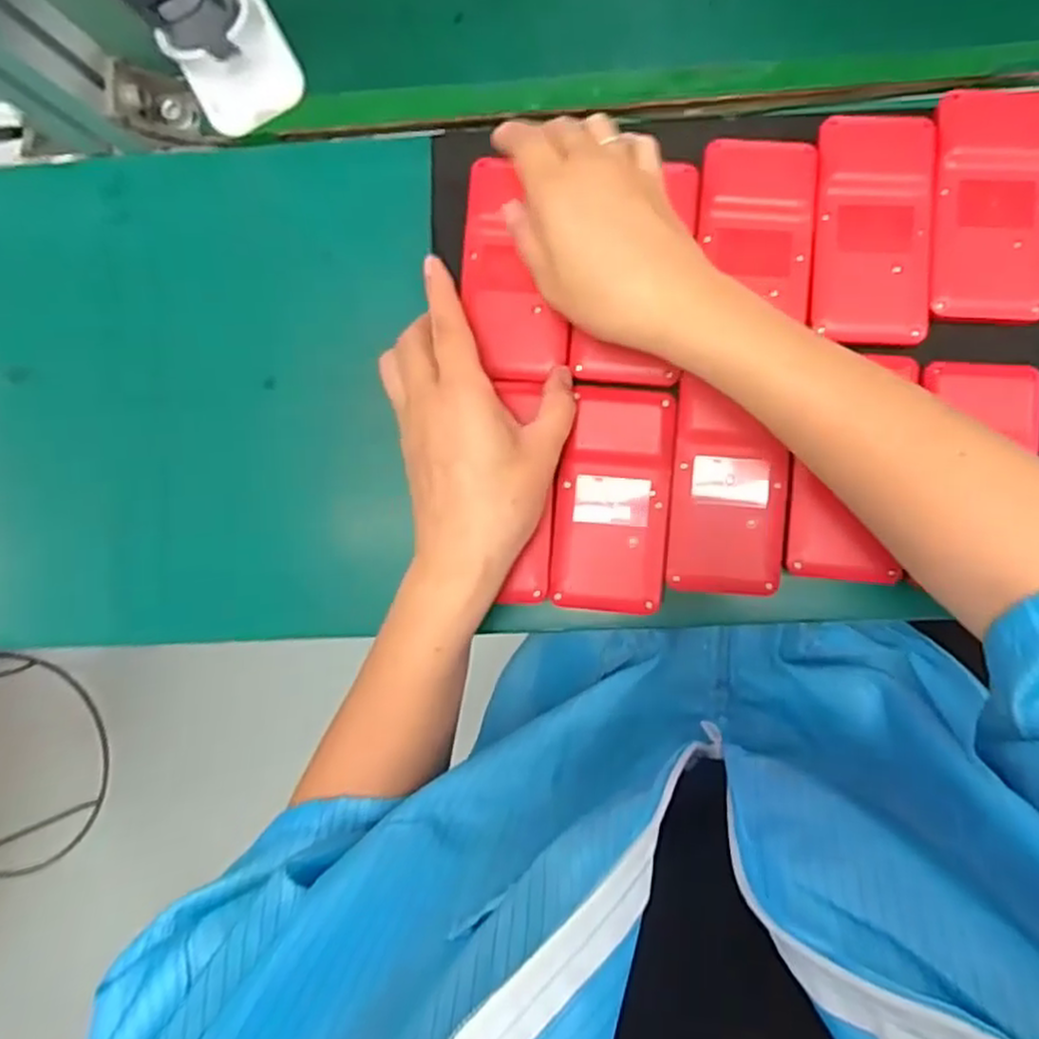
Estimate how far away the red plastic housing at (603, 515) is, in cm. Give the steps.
Edges: (620, 389), (603, 611)
Actual size ≈ 12.0 cm
Apparent size = sqrt((620 - 603)^2 + (611 - 389)^2) = 223 px
Focal length ≈ 740 px
Depth = focal length * actual size / apparent size = 740 * 12.0 / 223 = 39.8 cm
